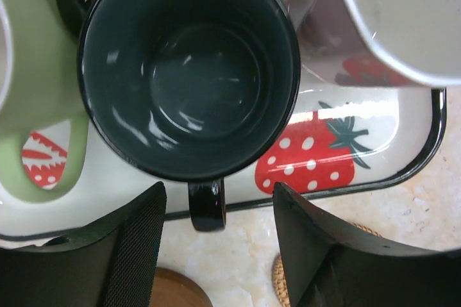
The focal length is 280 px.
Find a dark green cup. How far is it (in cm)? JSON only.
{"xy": [189, 62], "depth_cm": 13.6}
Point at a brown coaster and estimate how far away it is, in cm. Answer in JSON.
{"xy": [177, 293], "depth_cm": 22.5}
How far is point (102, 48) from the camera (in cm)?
11.4
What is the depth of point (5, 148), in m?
0.119
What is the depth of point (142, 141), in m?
0.124
